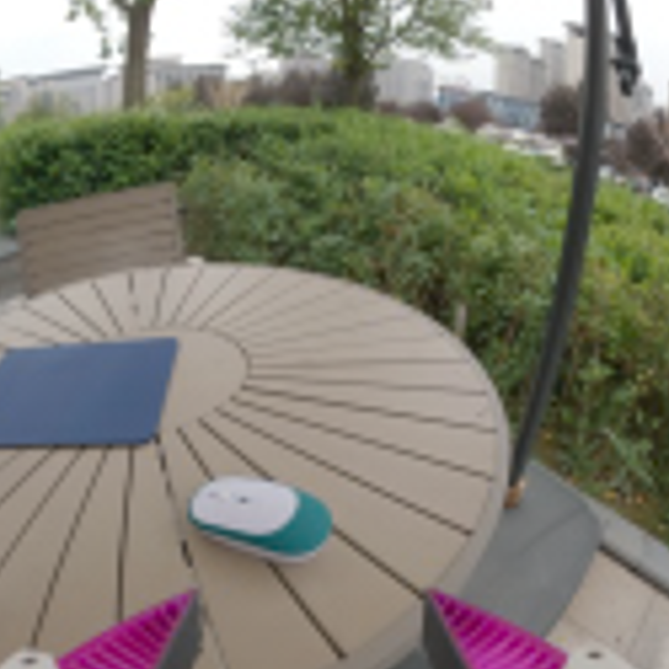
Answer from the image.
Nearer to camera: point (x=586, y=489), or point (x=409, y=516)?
Point (x=409, y=516).
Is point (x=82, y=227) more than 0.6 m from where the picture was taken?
Yes.
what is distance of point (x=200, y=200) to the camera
2.897 m.
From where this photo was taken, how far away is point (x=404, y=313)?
0.697 m.
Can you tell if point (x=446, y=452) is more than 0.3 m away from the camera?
Yes.
